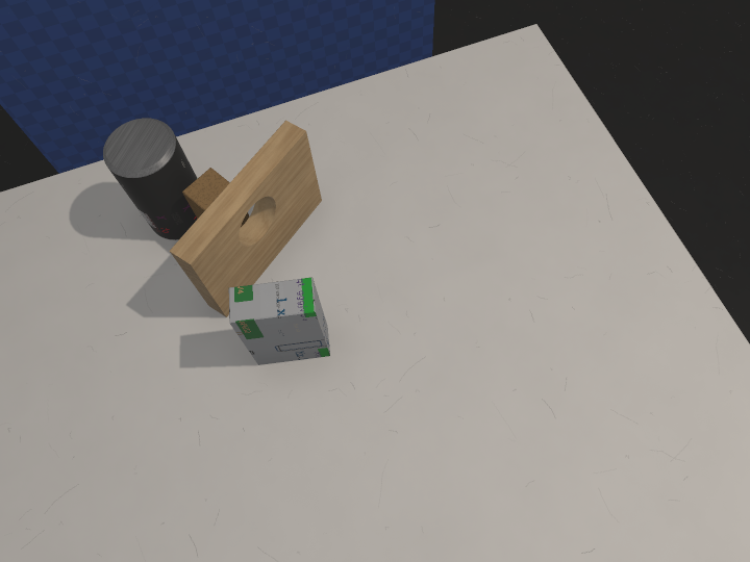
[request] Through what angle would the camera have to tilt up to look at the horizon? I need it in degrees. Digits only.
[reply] 65
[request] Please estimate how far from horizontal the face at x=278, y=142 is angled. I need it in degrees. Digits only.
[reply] 0
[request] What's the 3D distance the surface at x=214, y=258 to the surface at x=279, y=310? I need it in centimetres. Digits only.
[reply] 9
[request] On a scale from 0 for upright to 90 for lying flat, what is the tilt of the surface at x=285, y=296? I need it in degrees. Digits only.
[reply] 90
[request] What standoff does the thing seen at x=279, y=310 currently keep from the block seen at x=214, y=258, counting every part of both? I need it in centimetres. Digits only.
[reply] 4
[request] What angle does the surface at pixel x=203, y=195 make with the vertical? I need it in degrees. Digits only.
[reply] 90
